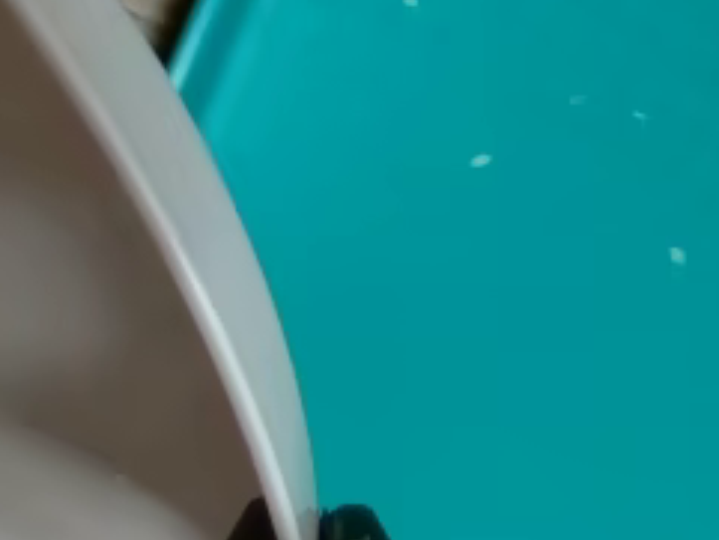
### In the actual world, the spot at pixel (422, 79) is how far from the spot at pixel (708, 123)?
They're about 0.115 meters apart.

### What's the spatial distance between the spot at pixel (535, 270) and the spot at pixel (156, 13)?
~0.142 meters

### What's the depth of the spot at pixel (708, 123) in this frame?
The depth is 0.331 meters.

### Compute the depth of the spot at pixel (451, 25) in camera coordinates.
0.275 meters from the camera.

